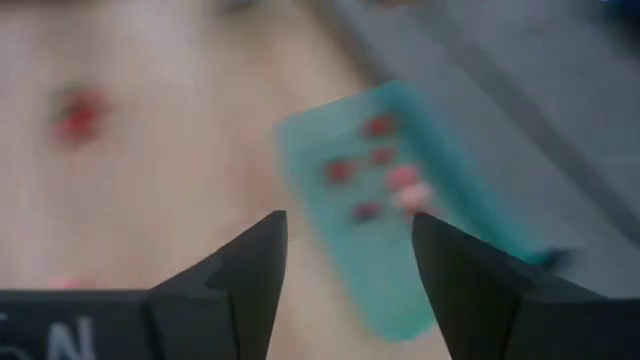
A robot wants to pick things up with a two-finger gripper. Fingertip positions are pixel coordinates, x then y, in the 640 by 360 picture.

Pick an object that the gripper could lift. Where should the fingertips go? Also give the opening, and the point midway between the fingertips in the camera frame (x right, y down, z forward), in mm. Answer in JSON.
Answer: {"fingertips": [[72, 142], [81, 89]], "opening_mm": 85, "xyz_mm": [-309, -81, 412]}

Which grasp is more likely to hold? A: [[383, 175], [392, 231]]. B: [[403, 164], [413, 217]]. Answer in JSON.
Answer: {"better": "B", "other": "slips"}

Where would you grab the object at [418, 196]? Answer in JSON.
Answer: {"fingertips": [[383, 194], [426, 186]]}

